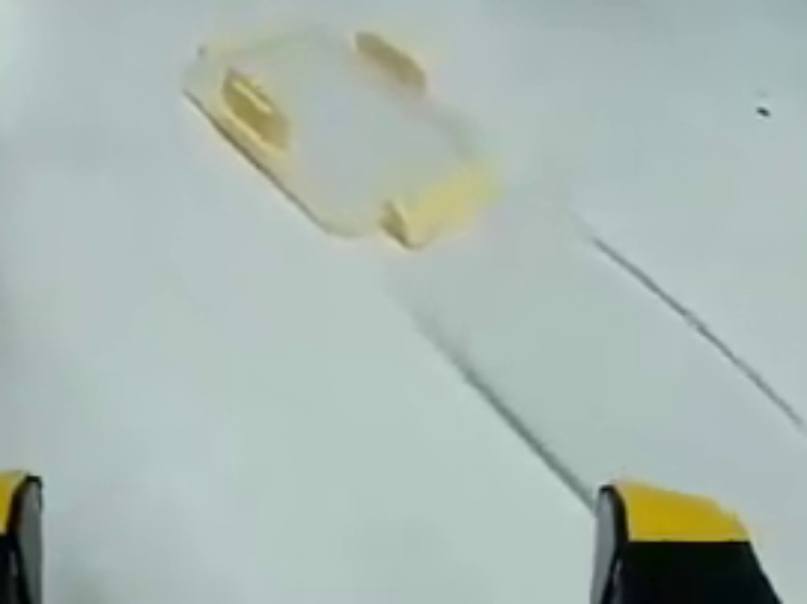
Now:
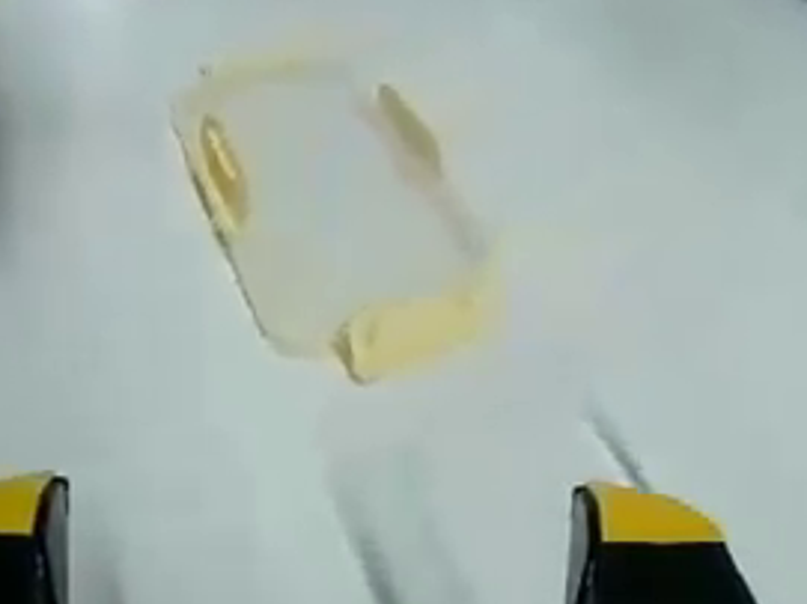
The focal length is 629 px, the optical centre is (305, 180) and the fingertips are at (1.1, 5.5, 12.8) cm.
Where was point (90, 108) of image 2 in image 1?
[110, 101]
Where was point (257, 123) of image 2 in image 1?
[273, 73]
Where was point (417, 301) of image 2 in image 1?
[438, 184]
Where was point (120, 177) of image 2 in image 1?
[146, 143]
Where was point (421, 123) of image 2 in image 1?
[401, 54]
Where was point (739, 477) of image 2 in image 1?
[744, 287]
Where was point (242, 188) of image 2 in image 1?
[280, 118]
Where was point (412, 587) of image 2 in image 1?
[507, 387]
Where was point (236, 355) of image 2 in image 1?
[298, 249]
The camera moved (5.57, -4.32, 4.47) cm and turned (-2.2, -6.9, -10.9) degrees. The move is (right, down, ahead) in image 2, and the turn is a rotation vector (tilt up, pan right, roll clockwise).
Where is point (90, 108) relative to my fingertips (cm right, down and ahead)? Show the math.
Same point in image 1: (110, 101)
Lens distortion: small
Without the rotation = (110, 101) rotated by (2.2, 6.9, 10.9) degrees = (209, 51)
Disparity in x = 209 - 90 = 119 px
Pixels from centre = 209 - 305 = -96 px
Depth = (focal length * move right - pixels from centre * move ahead) / disparity = (629 * 5.57 - (-96) * 4.47) / 119 = (3503.53 - (-429.12)) / 119 = 3932.65 / 119 = 33.0 cm
Right of the camera ≈ -11.8 cm
Down from the camera ≈ -4.0 cm
From the fingertips = (right, down, depth) - fingertips = (-11.8, -4.0, 33.0) - (1.1, 5.5, 12.8) = (-12.9, -9.5, 20.2) cm
Would the fingertips close on that exact spot? no
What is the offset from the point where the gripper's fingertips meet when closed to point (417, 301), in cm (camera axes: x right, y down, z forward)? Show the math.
Same point in image 1: (438, 184)
Lens distortion: small
Without the rotation = (438, 184) rotated by (2.2, 6.9, 10.9) degrees = (518, 193)
Disparity in y = 193 - 301 = -108 px
Pixels from centre = 193 - 180 = 13 px
Depth = (focal length * move down - pixels from centre * move ahead) / disparity = (629 * (-4.32) - 13 * 4.47) / (-108) = (-2717.28 - 58.11) / (-108) = -2775.39 / (-108) = 25.7 cm
Right of the camera ≈ 4.7 cm
Down from the camera ≈ 5.1 cm
From the fingertips = (right, down, depth) - fingertips = (4.7, 5.1, 25.7) - (1.1, 5.5, 12.8) = (3.6, -0.4, 12.9) cm
Would the fingertips close on that exact spot? no
